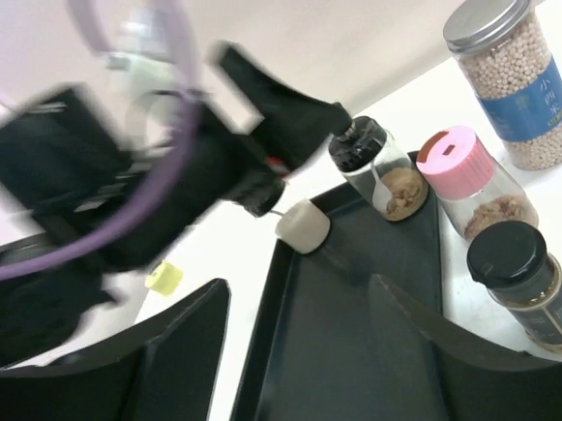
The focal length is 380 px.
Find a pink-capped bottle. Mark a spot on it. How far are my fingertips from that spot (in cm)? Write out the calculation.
Where the fingertips would meet: at (298, 285), depth: about 14.9 cm
Pink-capped bottle: at (480, 195), depth: about 27.9 cm
Ahead = object depth - fingertip depth = 27.9 - 14.9 = 13.0 cm
Right of the fingertips: about 12.9 cm
Down from the fingertips: about -4.8 cm
Straight-line distance = sqrt(ahead^2 + right^2 + down^2) = sqrt(13.0^2 + 12.9^2 + (-4.8)^2) = 18.9 cm
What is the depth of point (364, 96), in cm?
64.2
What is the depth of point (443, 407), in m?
0.065
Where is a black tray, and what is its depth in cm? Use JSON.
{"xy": [314, 405], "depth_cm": 36.4}
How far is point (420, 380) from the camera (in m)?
0.078
